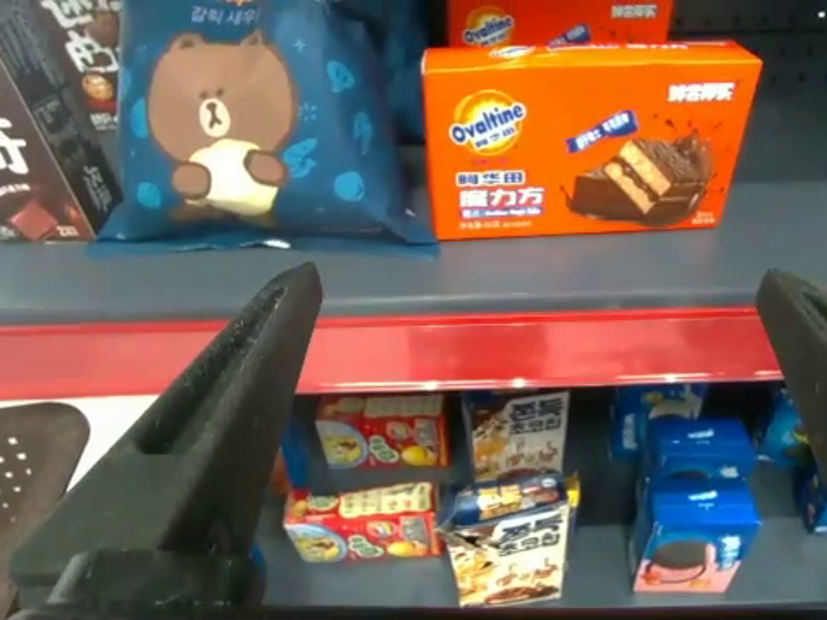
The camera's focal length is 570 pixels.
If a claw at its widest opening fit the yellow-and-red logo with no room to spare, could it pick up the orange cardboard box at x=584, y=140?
no
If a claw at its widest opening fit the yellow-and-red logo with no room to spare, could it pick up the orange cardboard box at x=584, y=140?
no
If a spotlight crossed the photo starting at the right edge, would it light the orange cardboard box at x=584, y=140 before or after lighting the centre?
before
